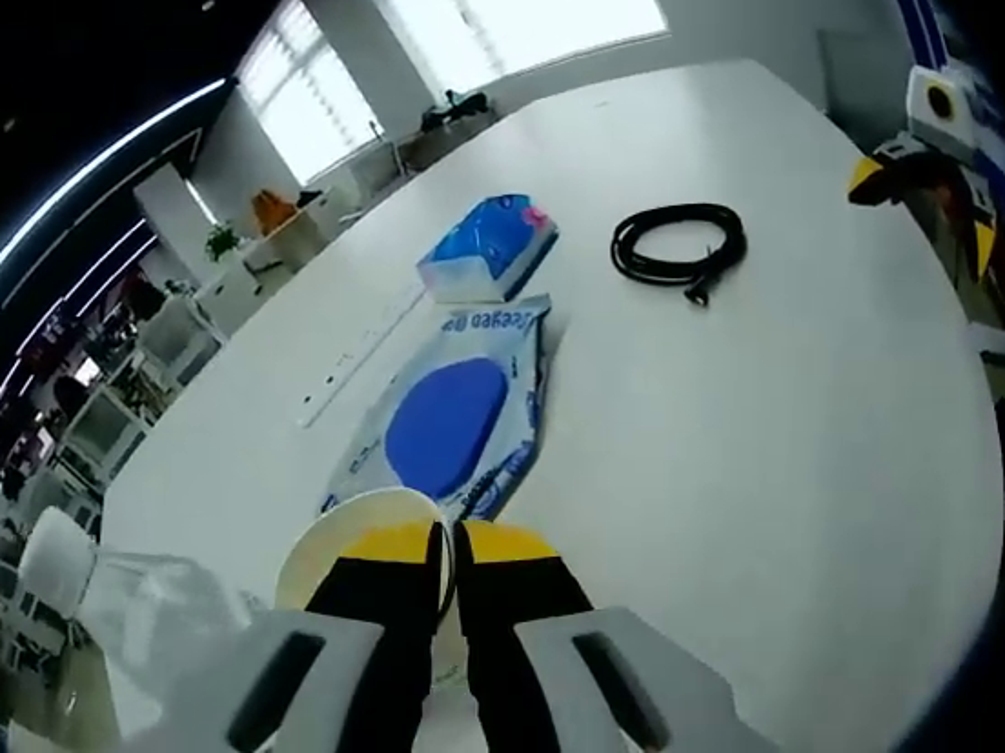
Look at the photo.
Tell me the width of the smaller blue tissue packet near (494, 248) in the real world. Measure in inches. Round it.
approximately 4in

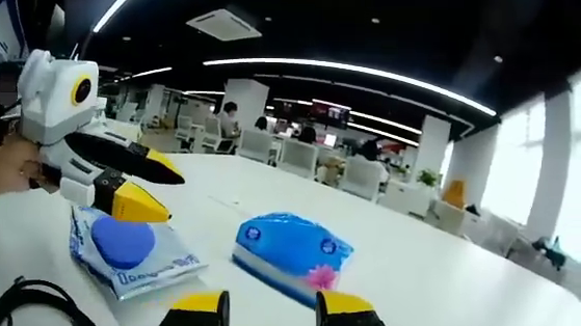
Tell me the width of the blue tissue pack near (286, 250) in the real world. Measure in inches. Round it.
approximately 3in

